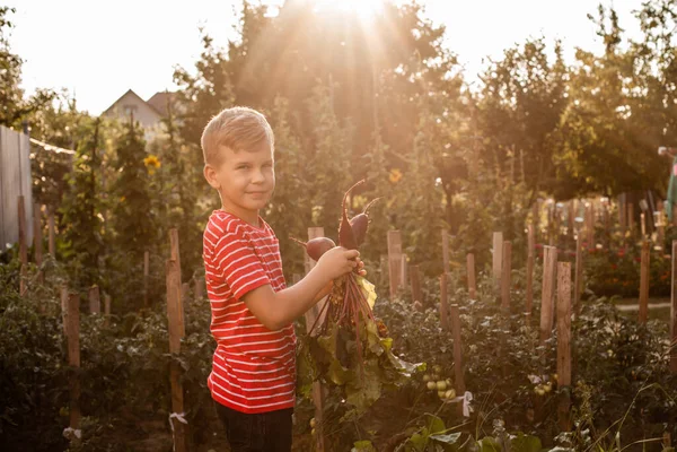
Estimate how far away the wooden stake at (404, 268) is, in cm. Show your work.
Edges: (404, 253), (402, 287)
True span ≈ 23.4 cm
Apparent span = √((404 − 402)² + (287 − 253)²) = 34 px
Focal length ≈ 740 px
Depth = focal length × true span ÷ apparent span = 740 × 23.4 ÷ 34 = 509.3 cm
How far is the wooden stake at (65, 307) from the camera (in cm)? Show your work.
Edges: (64, 284), (64, 335)
True span ≈ 30.1 cm
Apparent span = 335 − 284 = 51 px
Depth = focal length × true span ÷ apparent span = 740 × 30.1 ÷ 51 = 436.7 cm
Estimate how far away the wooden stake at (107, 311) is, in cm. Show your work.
Edges: (107, 293), (107, 325)
True span ≈ 25.0 cm
Apparent span = 325 − 293 = 32 px
Depth = focal length × true span ÷ apparent span = 740 × 25.0 ÷ 32 = 578.1 cm
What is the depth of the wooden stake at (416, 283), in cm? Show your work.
Edges: (413, 264), (417, 302)
True span ≈ 21.6 cm
Apparent span = √((417 − 413)² + (302 − 264)²) = 38 px
Depth = focal length × true span ÷ apparent span = 740 × 21.6 ÷ 38 = 420.6 cm
